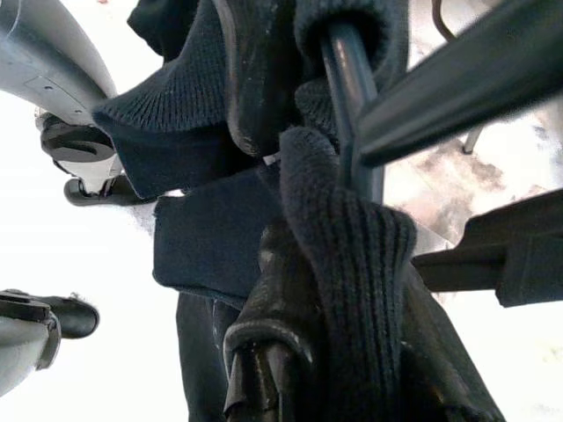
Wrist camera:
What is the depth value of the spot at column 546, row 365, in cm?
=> The depth is 91.3 cm.
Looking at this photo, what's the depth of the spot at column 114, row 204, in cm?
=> It's roughly 67.3 cm from the lens.
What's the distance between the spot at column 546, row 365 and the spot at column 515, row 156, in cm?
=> Approximately 56.2 cm.
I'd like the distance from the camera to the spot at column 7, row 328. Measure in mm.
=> I'd estimate 327 mm.
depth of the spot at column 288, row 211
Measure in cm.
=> I'd say 6.4 cm.
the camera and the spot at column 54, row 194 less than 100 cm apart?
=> yep
